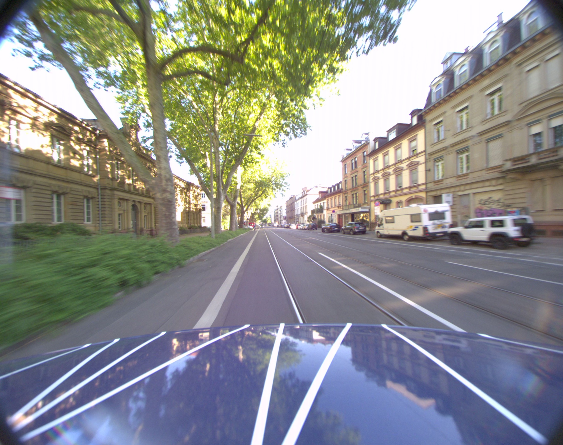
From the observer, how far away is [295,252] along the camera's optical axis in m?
11.6

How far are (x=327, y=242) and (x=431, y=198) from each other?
13382 millimetres

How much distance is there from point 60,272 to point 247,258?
663 cm

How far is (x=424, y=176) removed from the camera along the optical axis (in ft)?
71.0

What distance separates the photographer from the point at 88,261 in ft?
14.0

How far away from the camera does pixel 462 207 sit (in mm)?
17927

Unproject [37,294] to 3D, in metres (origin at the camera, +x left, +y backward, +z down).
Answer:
(3.53, -2.85, 1.00)

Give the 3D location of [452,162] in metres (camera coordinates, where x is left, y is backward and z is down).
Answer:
(-15.92, -18.47, -5.79)

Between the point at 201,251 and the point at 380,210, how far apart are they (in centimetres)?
2153

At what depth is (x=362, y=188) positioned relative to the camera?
113ft

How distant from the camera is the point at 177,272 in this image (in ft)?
24.5

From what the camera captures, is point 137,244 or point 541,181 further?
point 541,181

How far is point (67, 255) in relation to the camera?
4.07 m

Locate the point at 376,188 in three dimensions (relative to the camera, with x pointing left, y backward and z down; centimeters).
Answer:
(-1463, -3088, -563)

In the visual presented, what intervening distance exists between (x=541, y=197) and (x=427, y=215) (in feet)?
21.9

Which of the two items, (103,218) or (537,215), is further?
(103,218)

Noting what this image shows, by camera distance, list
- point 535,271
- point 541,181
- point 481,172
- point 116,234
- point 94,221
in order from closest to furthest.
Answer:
point 535,271 → point 541,181 → point 481,172 → point 94,221 → point 116,234

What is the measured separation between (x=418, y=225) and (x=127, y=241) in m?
17.2

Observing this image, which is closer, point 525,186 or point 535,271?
point 535,271

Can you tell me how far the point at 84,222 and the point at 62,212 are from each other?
6.29 feet

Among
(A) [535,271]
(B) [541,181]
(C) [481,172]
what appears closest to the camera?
(A) [535,271]

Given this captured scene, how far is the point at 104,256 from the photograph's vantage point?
506 cm

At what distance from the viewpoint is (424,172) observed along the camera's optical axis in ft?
71.1
